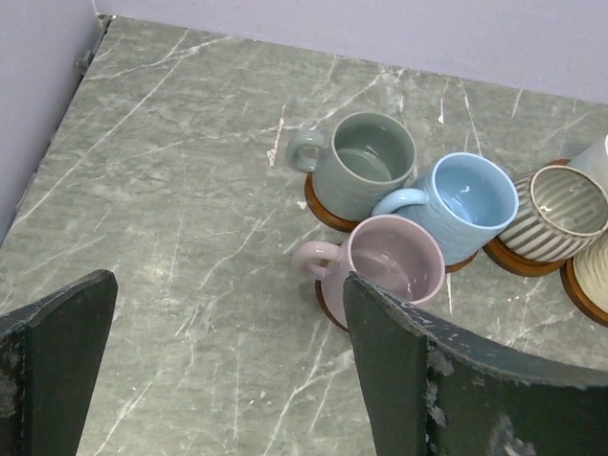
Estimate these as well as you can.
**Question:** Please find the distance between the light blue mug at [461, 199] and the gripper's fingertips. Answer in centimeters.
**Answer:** My estimate: 40.3 centimeters.

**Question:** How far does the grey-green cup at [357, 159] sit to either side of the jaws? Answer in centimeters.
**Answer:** It comes to 13.4 centimeters to the right.

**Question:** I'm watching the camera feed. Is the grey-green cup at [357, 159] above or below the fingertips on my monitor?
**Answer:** The grey-green cup at [357, 159] appears above the fingertips in the image.

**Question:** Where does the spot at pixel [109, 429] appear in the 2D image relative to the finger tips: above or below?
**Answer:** The spot at pixel [109, 429] appears below the finger tips in the 2D image.

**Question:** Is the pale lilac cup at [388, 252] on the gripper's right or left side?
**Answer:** Easy: right.

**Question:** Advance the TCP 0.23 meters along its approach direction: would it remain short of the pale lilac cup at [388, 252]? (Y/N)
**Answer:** N.

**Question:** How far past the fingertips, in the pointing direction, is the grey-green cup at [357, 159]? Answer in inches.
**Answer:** Looks like 11.2 inches.

